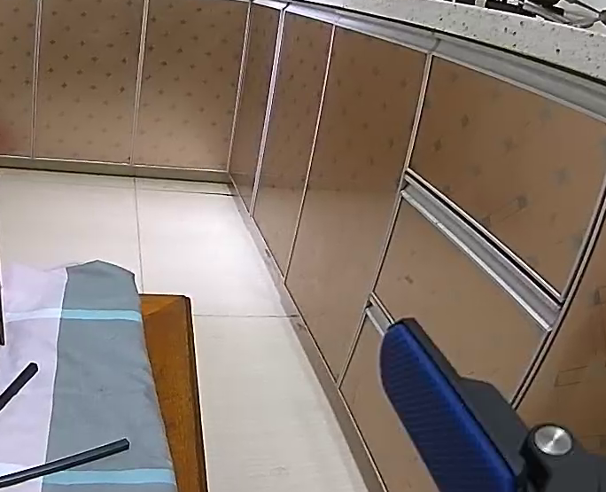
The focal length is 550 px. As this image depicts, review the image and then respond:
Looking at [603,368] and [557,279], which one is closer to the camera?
[603,368]

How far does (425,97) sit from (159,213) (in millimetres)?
1178

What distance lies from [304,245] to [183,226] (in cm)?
56.8

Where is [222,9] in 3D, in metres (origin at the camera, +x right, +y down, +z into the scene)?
(-0.260, -0.838, 1.803)

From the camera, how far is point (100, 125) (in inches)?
73.66

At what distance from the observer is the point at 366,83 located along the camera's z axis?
102.7 cm

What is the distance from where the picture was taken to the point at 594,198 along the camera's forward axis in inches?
20.67

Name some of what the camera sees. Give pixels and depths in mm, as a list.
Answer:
- tiled floor aisle (208, 253): 1620 mm

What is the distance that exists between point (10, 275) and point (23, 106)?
1.46 metres

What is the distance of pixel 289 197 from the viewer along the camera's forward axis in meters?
1.44

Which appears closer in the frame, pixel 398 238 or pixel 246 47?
pixel 398 238

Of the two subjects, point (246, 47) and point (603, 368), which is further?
point (246, 47)

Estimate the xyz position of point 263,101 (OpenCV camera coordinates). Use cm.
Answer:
(-11.7, -45.0, 167.1)

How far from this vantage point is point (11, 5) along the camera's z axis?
155.6 cm

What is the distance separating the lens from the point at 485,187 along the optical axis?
703 mm

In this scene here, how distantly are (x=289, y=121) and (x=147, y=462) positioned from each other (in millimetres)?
1183

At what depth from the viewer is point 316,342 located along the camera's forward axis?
1.23 m

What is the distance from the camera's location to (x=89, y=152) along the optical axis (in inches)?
75.25
